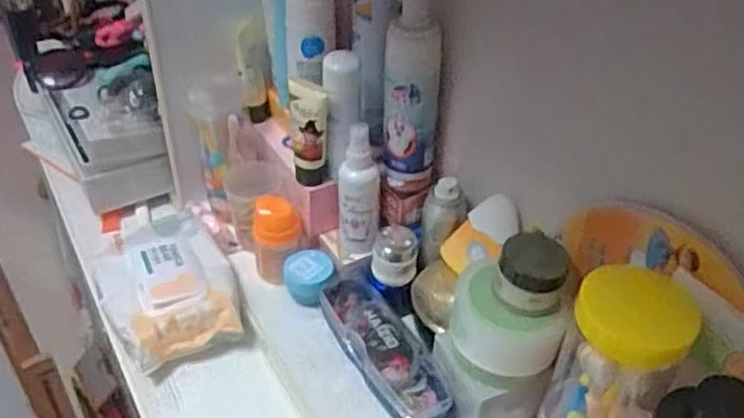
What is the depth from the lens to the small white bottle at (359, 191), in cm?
64.0
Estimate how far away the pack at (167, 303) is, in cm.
66.5
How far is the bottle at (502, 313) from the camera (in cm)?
52.0
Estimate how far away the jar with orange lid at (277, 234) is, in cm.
67.3
